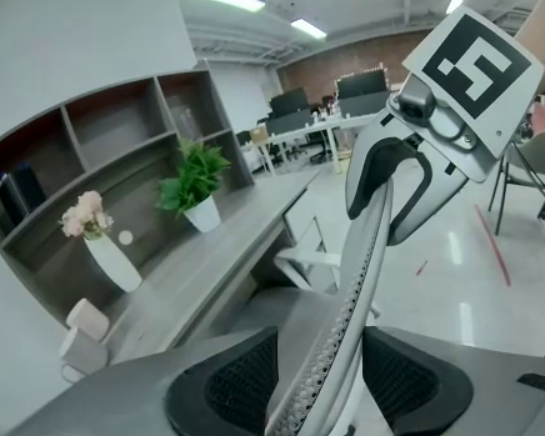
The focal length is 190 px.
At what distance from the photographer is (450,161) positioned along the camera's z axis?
105 millimetres

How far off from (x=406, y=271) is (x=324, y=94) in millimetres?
4989

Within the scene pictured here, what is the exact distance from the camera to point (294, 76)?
4509 millimetres

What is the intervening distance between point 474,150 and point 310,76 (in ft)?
18.418

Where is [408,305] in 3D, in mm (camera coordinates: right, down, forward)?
(683, 450, 745)

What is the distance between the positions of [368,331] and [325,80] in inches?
219.36

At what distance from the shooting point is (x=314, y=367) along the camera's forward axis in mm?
68

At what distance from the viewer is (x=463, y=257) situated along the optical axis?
0.763m

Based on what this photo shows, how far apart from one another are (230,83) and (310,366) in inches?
192.75

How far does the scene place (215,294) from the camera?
15.91 inches

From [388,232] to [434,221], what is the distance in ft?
4.876

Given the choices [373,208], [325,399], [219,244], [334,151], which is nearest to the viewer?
[325,399]

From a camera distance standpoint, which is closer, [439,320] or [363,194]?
[363,194]

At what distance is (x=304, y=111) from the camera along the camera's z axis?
2.486 metres

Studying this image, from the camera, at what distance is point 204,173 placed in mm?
577

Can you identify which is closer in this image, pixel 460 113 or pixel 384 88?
pixel 460 113

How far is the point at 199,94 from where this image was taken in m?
0.783

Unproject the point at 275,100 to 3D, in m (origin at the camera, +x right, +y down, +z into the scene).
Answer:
(-0.011, -1.752, 2.644)

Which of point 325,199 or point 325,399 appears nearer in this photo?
point 325,399

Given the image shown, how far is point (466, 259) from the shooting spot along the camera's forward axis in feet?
2.435

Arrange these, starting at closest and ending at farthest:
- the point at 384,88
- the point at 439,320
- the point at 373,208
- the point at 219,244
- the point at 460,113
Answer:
1. the point at 460,113
2. the point at 373,208
3. the point at 219,244
4. the point at 439,320
5. the point at 384,88

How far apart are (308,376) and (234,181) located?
950mm

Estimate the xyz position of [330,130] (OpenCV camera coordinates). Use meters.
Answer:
(0.751, -1.219, 2.408)
